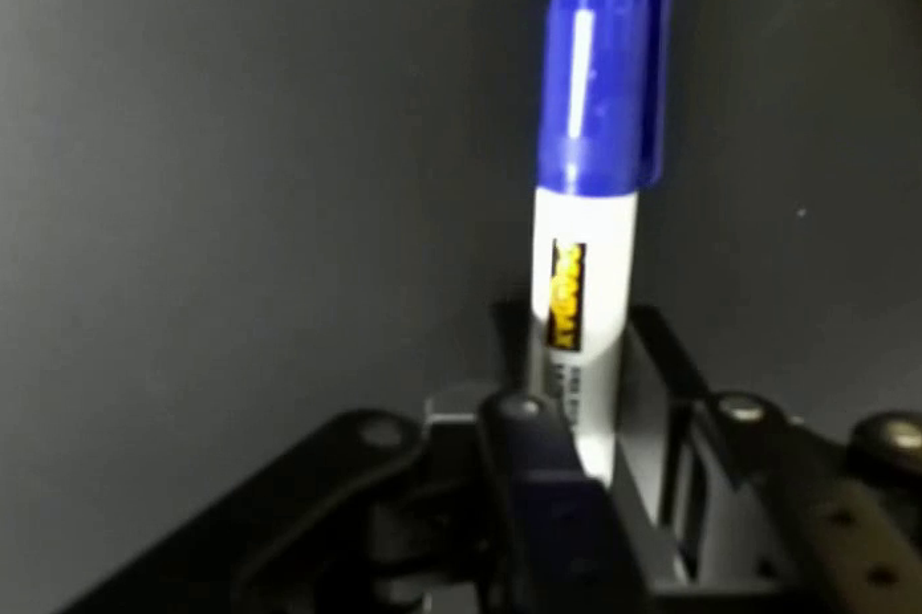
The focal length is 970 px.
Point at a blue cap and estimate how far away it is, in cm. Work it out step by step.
Location: (609, 5)
Endpoints: (544, 66), (663, 73)
Size in the image = sqrt((663 - 544)^2 + (73 - 66)^2) = 119 px
Physical size: about 1.9 cm
Depth = focal length * physical size / size in the image = 970 * 1.9 / 119 = 15.5 cm
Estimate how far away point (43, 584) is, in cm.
18.9
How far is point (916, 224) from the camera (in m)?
0.184
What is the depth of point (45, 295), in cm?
16.9
